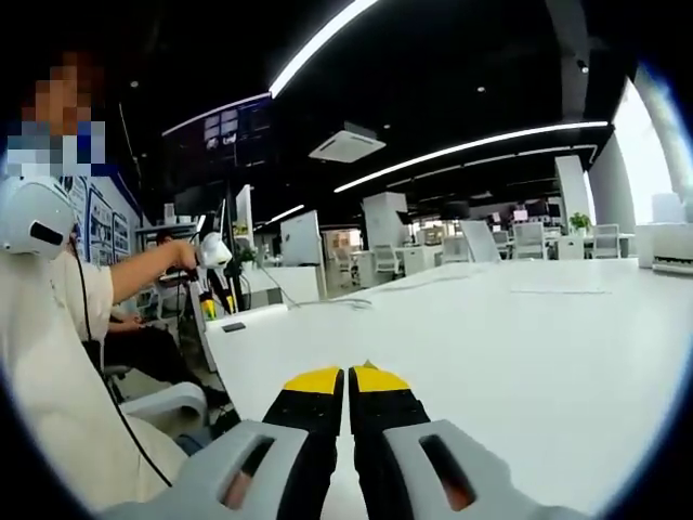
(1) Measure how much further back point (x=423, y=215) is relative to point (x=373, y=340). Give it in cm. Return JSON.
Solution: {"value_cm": 472}
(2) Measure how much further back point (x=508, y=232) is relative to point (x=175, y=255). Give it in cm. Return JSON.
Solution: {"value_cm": 374}
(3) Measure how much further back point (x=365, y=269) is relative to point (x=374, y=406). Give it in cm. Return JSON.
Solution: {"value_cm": 444}
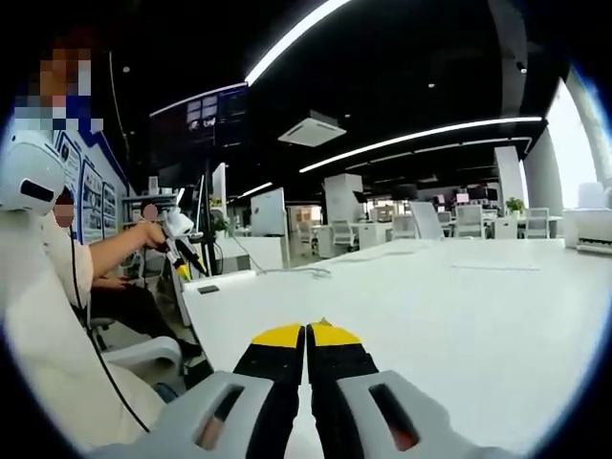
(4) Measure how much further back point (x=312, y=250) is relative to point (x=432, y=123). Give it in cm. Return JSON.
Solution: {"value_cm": 196}
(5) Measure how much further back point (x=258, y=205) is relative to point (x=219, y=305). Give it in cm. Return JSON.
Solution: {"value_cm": 262}
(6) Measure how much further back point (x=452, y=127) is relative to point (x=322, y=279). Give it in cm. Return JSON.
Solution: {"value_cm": 221}
